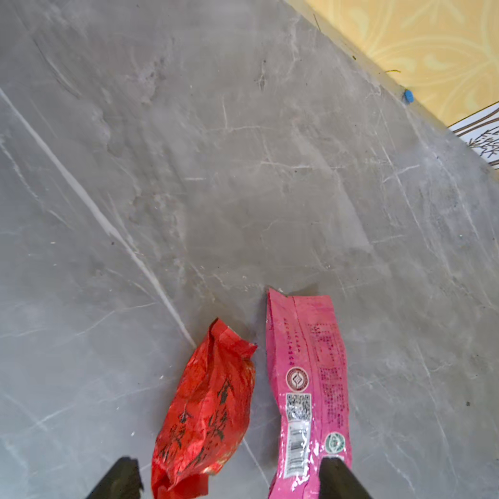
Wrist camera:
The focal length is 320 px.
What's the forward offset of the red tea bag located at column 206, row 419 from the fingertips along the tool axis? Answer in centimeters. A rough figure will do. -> 6 centimeters
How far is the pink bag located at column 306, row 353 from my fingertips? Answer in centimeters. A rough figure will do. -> 14 centimeters
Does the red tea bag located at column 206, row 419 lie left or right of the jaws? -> Left
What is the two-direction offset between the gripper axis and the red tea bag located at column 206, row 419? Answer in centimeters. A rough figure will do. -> Left by 1 centimeter / down by 5 centimeters
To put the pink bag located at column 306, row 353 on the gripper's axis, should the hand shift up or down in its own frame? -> Down
